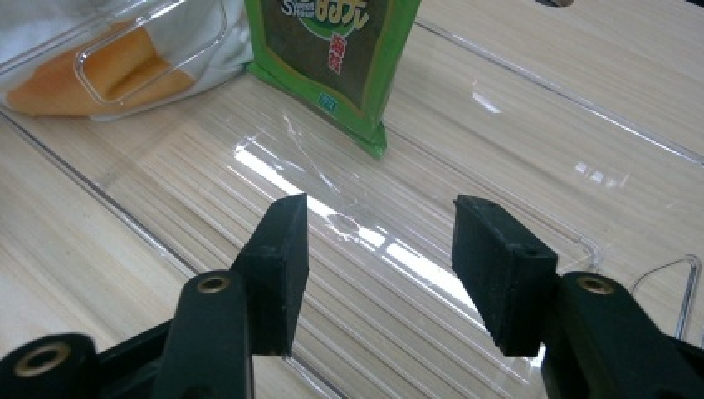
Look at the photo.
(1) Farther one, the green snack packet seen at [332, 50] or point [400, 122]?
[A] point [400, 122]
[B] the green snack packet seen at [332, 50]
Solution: [A]
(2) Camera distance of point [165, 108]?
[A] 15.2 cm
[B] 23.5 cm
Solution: [B]
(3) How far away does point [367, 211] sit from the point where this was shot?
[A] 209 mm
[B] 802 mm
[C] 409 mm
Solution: [A]
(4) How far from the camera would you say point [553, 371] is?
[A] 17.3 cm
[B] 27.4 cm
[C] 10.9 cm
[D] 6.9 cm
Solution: [D]
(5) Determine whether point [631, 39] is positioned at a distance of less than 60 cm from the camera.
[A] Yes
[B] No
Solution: [A]
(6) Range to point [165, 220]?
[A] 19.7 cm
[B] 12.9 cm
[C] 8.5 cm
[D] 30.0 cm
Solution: [A]
